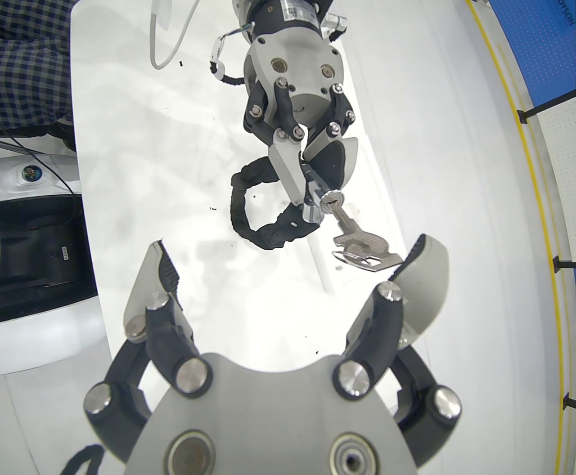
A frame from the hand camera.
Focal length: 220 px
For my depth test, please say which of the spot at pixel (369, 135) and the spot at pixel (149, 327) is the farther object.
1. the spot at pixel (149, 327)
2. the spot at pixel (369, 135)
2
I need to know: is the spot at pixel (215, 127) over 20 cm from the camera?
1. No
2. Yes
2
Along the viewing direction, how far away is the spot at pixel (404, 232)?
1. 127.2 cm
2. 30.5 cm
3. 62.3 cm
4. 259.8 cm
1
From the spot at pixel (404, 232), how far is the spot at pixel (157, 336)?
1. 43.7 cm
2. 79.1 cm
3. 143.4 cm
3
